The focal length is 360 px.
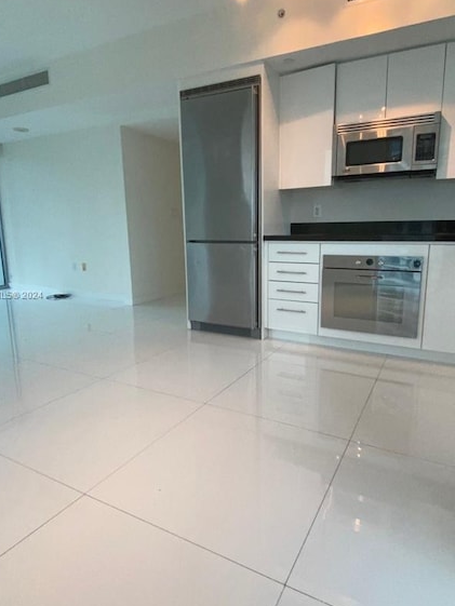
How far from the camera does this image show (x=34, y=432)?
5.62ft

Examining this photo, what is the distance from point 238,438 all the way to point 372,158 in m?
2.14

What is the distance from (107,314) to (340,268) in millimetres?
2677

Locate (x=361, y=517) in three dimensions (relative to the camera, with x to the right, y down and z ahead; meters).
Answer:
(0.44, 0.69, 1.15)

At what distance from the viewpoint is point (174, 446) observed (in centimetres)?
156

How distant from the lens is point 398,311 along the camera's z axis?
2393mm

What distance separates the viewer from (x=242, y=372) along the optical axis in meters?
2.34

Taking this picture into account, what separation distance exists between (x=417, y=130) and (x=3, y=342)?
11.8ft

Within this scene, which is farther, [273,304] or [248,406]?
[273,304]

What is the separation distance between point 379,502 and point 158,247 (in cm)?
427

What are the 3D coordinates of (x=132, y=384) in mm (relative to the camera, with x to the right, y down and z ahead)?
(-567, 488, 2221)

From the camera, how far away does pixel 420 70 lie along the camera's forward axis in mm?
2315

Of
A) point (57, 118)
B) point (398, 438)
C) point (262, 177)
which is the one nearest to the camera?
point (398, 438)

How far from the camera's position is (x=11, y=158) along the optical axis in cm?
531

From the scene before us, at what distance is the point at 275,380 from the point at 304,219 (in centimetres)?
166

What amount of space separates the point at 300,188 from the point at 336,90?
2.45 feet

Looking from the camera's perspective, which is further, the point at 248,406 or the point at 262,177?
the point at 262,177

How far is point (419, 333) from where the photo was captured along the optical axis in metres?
2.34

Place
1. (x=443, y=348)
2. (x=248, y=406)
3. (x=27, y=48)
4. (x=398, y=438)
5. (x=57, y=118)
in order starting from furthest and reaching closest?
(x=57, y=118), (x=27, y=48), (x=443, y=348), (x=248, y=406), (x=398, y=438)

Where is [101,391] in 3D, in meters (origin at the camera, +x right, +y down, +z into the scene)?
(-0.72, 0.51, 2.13)

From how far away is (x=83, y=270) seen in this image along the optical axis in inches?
196

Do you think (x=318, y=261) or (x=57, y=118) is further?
(x=57, y=118)

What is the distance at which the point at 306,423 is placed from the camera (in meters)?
1.70
